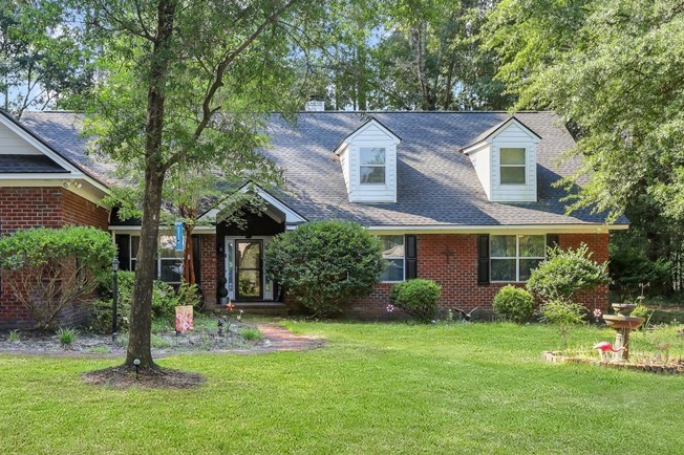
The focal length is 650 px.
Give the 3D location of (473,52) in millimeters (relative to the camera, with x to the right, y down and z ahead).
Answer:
(5886, -7964, 31198)

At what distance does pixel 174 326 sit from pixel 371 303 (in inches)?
237

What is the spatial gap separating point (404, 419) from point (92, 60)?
5619 mm

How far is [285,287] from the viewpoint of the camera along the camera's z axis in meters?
15.8

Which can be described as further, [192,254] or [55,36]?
[192,254]

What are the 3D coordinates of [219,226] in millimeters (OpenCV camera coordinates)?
(-3355, -11, 17373)

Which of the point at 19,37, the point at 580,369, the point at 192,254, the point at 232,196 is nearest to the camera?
the point at 19,37

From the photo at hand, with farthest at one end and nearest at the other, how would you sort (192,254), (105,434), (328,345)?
(192,254), (328,345), (105,434)

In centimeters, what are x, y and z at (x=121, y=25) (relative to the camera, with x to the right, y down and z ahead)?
(-262, -239, 750)

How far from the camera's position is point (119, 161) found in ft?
27.0

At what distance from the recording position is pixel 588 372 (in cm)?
874

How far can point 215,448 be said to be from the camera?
4.81 metres

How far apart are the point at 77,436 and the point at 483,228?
44.9 feet

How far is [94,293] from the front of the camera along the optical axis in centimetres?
1390

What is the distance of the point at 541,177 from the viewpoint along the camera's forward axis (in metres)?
19.9

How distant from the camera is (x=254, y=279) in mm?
18550

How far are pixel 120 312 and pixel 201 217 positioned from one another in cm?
447

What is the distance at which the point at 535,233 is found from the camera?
58.9 ft

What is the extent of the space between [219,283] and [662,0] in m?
11.7

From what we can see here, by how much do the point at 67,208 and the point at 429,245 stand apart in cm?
926

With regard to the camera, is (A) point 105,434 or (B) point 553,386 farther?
(B) point 553,386

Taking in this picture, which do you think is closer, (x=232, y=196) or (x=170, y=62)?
(x=170, y=62)

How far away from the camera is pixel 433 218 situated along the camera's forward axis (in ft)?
57.3
